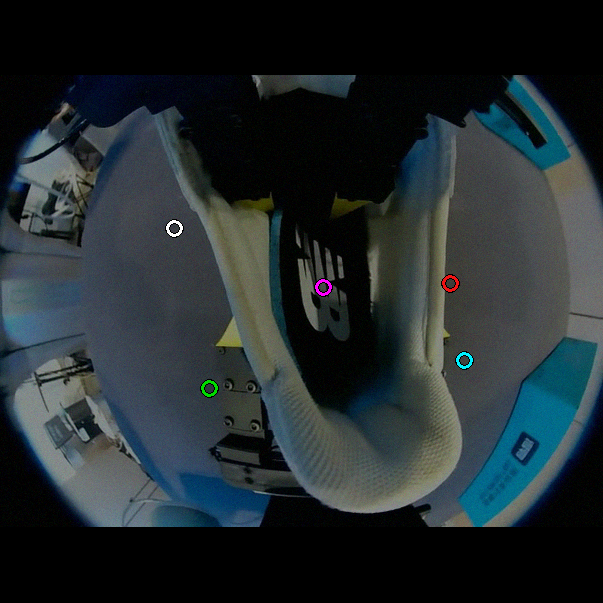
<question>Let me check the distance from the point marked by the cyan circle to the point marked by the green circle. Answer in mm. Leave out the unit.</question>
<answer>236</answer>
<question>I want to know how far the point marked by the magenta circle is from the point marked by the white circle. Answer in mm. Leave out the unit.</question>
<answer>139</answer>
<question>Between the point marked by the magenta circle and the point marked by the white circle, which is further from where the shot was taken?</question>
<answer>point marked by the white circle</answer>
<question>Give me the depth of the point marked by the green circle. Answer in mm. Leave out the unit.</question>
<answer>146</answer>
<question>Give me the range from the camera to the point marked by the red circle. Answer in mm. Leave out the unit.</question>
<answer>134</answer>
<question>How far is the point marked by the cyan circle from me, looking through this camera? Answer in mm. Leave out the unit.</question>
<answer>137</answer>
